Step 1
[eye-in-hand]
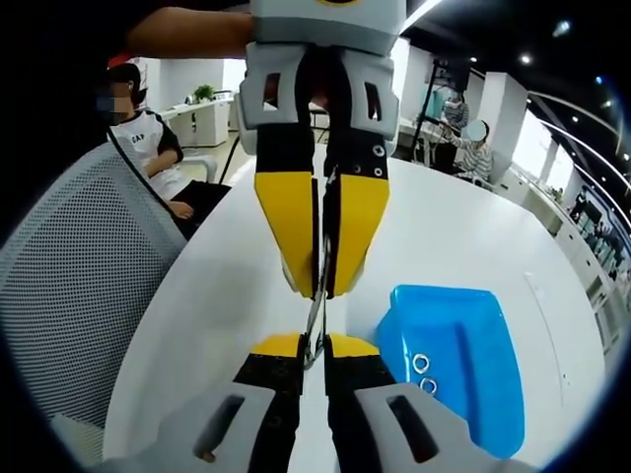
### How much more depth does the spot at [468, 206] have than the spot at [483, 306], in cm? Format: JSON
{"answer_cm": 27.2}

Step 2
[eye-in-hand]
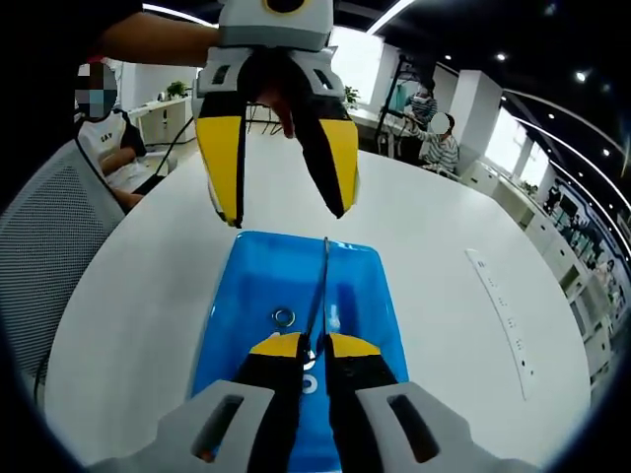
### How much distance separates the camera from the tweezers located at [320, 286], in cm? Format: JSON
{"answer_cm": 19.8}

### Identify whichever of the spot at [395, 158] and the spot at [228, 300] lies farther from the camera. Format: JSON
{"answer": "spot at [395, 158]"}

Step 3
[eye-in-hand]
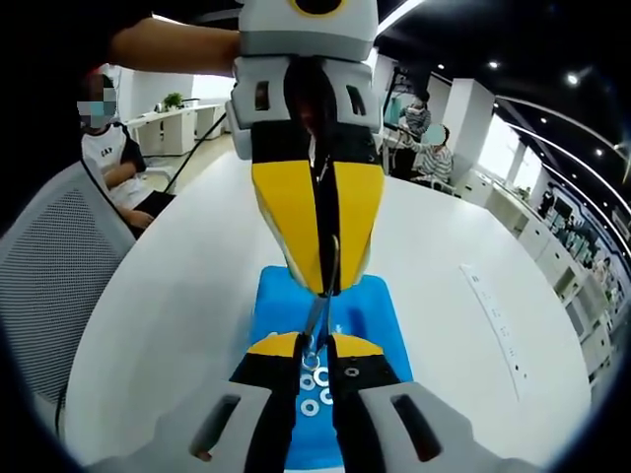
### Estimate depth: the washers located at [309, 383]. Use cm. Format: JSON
{"answer_cm": 15.2}

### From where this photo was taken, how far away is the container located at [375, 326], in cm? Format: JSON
{"answer_cm": 19.1}

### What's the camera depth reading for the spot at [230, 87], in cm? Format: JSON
{"answer_cm": 317.2}

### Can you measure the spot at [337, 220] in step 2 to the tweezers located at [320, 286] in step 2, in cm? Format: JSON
{"answer_cm": 12.9}

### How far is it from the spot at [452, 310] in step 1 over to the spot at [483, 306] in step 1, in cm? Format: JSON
{"answer_cm": 3.7}

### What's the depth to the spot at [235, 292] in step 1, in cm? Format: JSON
{"answer_cm": 18.5}

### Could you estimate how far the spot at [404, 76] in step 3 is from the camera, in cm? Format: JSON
{"answer_cm": 125.5}

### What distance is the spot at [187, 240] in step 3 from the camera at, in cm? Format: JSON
{"answer_cm": 26.1}

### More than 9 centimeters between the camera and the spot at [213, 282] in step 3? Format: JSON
{"answer": true}

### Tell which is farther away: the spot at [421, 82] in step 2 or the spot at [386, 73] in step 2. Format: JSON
{"answer": "spot at [386, 73] in step 2"}

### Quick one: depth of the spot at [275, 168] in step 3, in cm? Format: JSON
{"answer_cm": 6.9}

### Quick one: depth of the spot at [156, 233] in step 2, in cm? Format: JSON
{"answer_cm": 20.9}

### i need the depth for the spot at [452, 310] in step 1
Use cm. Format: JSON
{"answer_cm": 16.3}

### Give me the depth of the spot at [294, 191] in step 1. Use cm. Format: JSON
{"answer_cm": 7.2}

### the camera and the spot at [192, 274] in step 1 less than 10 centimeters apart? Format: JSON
{"answer": false}

